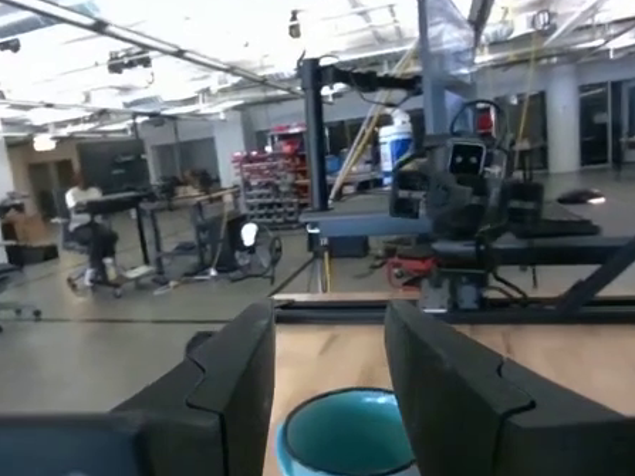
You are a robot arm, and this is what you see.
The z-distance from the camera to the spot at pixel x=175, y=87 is 5.00m.
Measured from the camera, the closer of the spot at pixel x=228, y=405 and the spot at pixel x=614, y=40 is the spot at pixel x=228, y=405.
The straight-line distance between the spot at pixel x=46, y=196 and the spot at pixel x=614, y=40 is 6.25m.
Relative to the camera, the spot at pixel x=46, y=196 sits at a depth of 4.96m.
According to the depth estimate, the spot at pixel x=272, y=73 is 5.16m from the camera.
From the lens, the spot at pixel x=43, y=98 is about 4.78m away.
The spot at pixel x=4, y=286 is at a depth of 4.44m.
